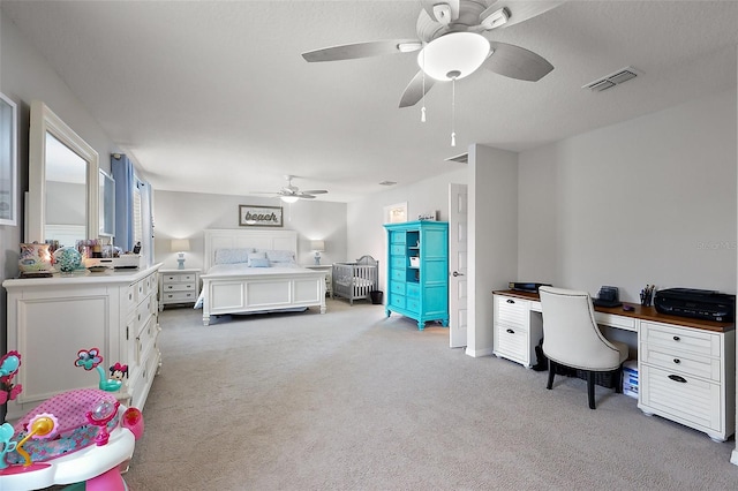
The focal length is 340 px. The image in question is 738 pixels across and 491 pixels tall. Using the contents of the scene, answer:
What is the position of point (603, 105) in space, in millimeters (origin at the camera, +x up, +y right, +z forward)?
(1124, 1882, 2701)

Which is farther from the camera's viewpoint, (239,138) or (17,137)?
(239,138)

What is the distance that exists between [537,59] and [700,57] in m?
1.34

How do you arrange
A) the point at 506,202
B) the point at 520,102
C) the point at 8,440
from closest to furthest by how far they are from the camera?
the point at 8,440, the point at 520,102, the point at 506,202

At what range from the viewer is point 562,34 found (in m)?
1.80

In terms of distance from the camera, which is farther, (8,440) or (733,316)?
(733,316)

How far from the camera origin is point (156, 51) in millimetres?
1956

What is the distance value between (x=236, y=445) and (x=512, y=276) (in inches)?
130

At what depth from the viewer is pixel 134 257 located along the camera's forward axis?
2.31m

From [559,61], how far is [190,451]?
3253mm

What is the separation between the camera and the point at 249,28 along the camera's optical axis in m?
1.75

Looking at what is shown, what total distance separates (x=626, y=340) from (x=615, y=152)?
173 centimetres

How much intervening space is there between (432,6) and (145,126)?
9.99 ft

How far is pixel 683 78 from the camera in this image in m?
2.27

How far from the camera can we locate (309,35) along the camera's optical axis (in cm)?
181

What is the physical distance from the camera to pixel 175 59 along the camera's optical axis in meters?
2.04

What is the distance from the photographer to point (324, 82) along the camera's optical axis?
92.1 inches

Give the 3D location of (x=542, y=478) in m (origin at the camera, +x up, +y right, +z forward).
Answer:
(-1.23, 0.91, 1.77)

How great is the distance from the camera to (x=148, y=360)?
268 cm

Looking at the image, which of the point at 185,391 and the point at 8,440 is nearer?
the point at 8,440

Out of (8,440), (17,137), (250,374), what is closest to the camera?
(8,440)

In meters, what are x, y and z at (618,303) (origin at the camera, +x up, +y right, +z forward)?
(-0.50, 2.13, 2.88)

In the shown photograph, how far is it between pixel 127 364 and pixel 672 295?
12.0 ft
